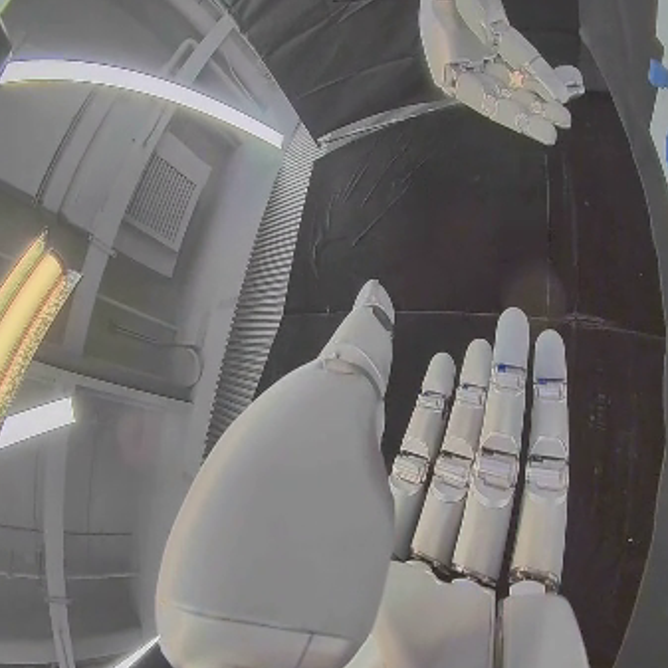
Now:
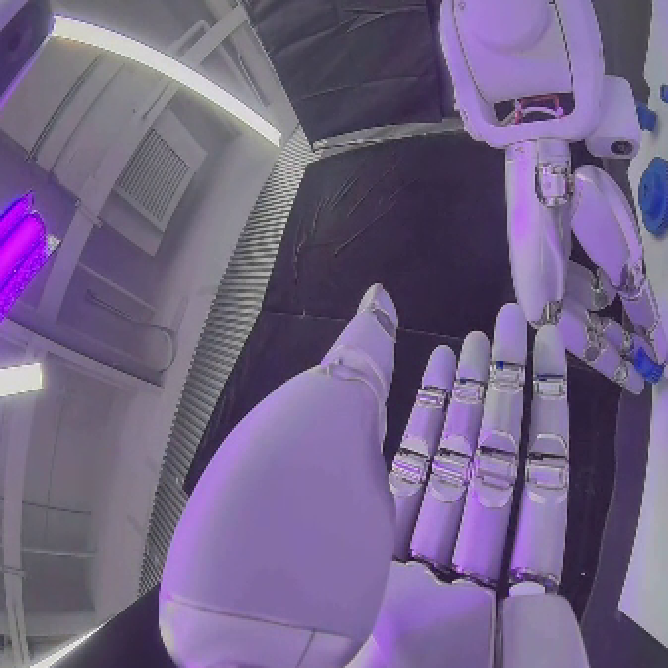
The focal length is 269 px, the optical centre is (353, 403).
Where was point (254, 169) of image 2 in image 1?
[260, 175]
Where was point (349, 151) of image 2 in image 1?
[355, 141]
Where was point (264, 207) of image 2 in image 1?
[275, 210]
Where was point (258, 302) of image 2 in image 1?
[280, 305]
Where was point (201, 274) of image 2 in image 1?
[219, 287]
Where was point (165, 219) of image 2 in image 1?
[178, 238]
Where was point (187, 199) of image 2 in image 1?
[197, 216]
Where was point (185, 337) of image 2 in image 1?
[210, 351]
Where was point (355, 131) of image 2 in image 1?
[358, 121]
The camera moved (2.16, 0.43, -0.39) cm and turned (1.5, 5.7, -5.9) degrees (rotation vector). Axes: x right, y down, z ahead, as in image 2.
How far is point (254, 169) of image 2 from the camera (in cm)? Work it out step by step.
Match in image 1: (260, 175)
Lens distortion: too large to triangulate
Depth by eye ≈ 153.1 cm
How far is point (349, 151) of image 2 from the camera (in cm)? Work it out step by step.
Match in image 1: (355, 141)
Lens distortion: too large to triangulate
Depth by eye ≈ 109.6 cm
